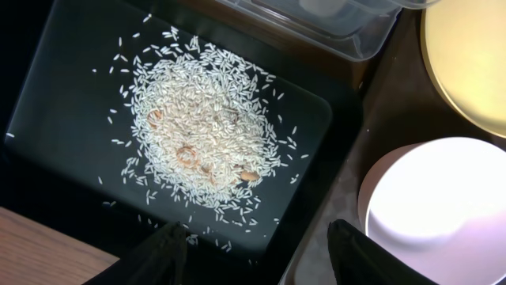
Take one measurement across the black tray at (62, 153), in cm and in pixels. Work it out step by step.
Real size ≈ 18.7 cm
Opposite edges: (128, 249), (223, 25)
Apparent size = √((223 − 128)² + (249 − 25)²) = 243 px
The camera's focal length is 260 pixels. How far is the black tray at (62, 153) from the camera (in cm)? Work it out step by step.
Distance from the camera = focal length × real size ÷ apparent size = 260 × 18.7 ÷ 243 = 20.0 cm
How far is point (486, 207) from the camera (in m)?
0.205
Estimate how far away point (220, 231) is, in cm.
22.9
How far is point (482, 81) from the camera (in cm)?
21.1
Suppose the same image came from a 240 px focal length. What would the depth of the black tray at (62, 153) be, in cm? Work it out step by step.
Distance from the camera = focal length × real size ÷ apparent size = 240 × 18.7 ÷ 243 = 18.5 cm
